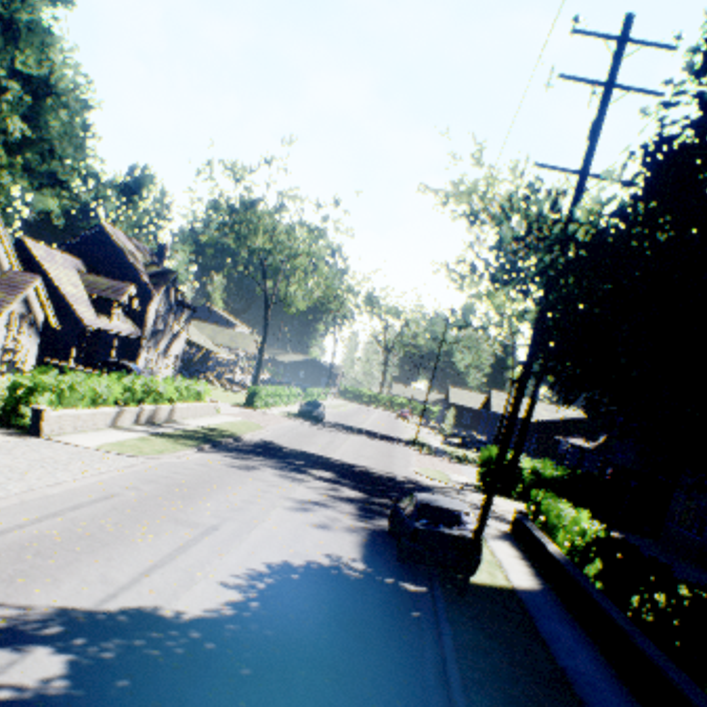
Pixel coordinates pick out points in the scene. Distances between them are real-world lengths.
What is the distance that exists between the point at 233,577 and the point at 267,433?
26.6 m

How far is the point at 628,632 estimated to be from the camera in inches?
490

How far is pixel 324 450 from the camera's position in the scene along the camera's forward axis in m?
36.8

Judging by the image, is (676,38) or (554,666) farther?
(676,38)

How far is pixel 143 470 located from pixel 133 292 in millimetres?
31812

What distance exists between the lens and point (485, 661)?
1073cm

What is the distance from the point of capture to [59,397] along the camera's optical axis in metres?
23.6

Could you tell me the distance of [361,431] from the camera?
5906cm

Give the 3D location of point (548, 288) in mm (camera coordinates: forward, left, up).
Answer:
(13414, -3630, 1101)

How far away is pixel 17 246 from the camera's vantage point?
141 ft

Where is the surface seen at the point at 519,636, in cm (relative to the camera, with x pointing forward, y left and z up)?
(1255, -320, -549)

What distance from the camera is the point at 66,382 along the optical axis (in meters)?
22.8

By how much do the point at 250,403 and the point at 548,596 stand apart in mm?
39304

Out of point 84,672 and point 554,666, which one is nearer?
point 84,672

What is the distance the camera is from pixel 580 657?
40.3 feet

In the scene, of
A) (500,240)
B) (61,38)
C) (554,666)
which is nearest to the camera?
(554,666)

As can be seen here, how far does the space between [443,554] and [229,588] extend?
19.7 feet

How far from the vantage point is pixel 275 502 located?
19577mm

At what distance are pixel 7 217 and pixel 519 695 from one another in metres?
77.8

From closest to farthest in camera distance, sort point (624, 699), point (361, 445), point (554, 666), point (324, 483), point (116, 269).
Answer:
point (624, 699) < point (554, 666) < point (324, 483) < point (361, 445) < point (116, 269)

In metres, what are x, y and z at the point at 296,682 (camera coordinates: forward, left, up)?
(8.38, 0.74, -4.42)

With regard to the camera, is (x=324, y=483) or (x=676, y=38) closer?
(x=676, y=38)

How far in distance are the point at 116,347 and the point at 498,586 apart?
136 ft
